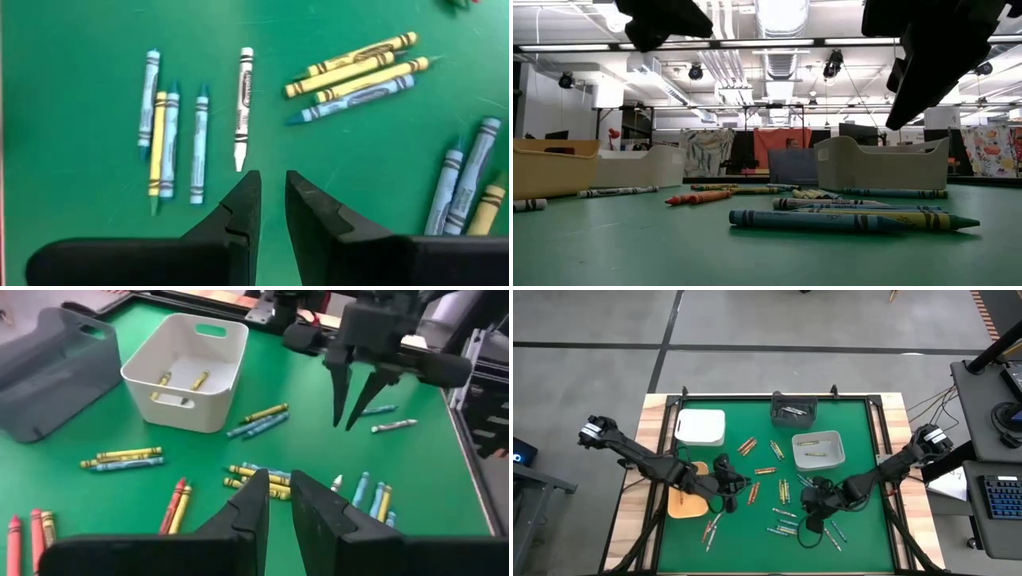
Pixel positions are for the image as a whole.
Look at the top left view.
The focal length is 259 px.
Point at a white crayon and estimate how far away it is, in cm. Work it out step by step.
Location: (243, 107)
Endpoints: (239, 171), (247, 47)
Size in the image = √((247 − 239)² + (171 − 47)²) = 124 px
True size ≈ 9.4 cm
Depth = focal length × true size / size in the image = 259 × 9.4 / 124 = 19.6 cm
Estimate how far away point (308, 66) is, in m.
0.19
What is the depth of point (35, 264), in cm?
3.3
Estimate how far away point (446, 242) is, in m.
0.04
